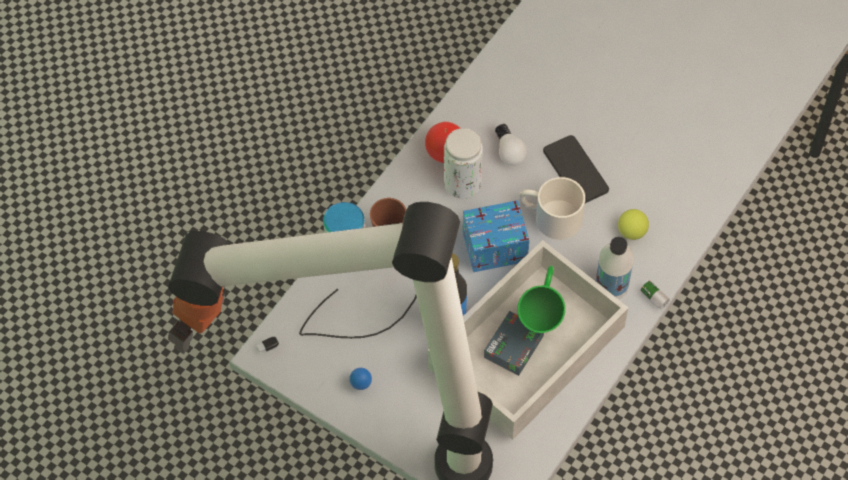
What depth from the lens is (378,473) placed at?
4024 millimetres

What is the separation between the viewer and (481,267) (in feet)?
10.771

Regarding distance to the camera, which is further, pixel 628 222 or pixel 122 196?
pixel 122 196

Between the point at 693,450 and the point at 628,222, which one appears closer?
the point at 628,222

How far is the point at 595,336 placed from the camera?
3143 mm

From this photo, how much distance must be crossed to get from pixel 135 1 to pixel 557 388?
2.022 metres

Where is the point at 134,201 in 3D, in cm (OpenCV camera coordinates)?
(-70.1, -9.3, 438.1)

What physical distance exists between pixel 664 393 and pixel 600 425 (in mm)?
169

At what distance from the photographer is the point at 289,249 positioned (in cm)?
253.7

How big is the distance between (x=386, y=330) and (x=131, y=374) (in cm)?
110.7

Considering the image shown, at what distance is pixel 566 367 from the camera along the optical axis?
10.216 ft

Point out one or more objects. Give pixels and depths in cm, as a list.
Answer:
- jar (463, 163): 326.2 cm
- mug (542, 306): 319.0 cm

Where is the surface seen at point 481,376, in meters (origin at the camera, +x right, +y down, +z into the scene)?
(0.101, 0.240, 3.186)

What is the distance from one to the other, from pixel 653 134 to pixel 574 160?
0.166 meters

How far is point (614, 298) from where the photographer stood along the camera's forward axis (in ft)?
10.433

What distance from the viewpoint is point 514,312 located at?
3249 mm

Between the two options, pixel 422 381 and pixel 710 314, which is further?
pixel 710 314

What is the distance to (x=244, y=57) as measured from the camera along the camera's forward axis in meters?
4.591
